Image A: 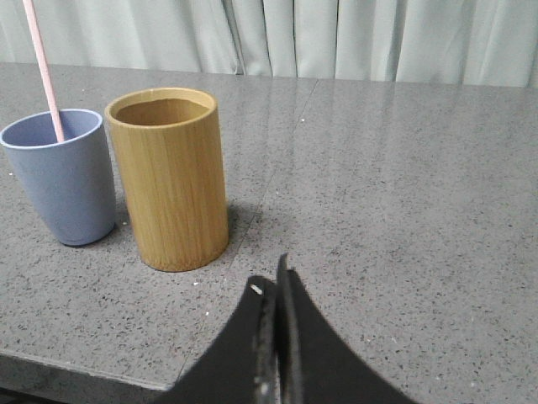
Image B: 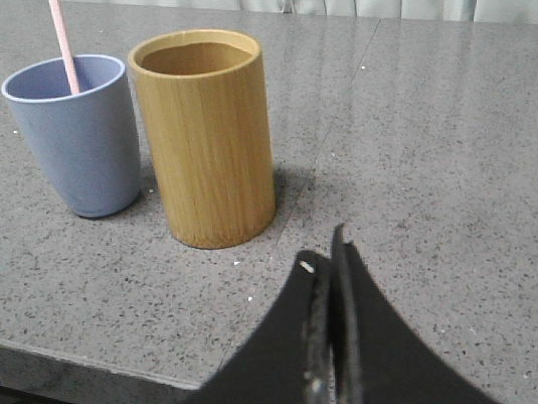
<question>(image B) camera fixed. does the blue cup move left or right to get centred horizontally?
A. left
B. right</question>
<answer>B. right</answer>
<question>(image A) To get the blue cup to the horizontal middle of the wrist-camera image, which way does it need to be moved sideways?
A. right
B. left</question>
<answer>A. right</answer>
